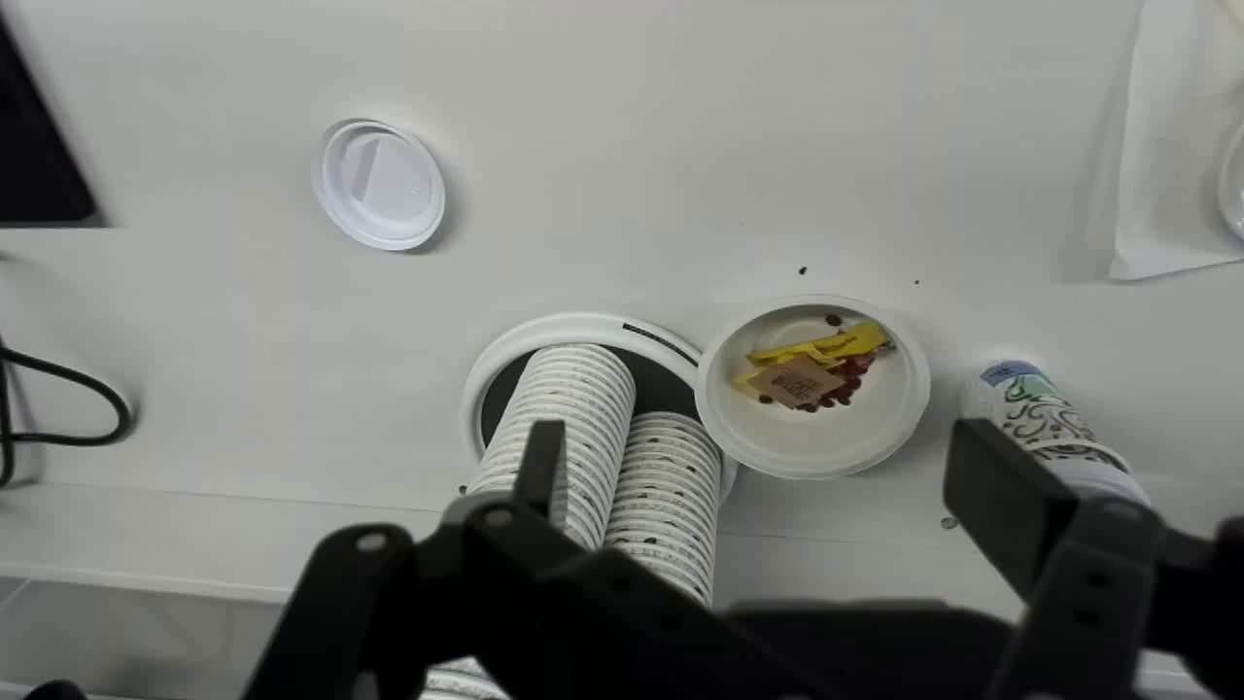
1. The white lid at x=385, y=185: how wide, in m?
A gripper closing on the white lid at x=385, y=185 needs an opening of about 0.093 m.
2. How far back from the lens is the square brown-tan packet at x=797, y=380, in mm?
The depth of the square brown-tan packet at x=797, y=380 is 514 mm.
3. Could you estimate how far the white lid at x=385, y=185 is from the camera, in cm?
The white lid at x=385, y=185 lies at roughly 50.8 cm from the camera.
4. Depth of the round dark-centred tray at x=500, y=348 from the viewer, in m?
The round dark-centred tray at x=500, y=348 appears at a camera distance of 0.540 m.
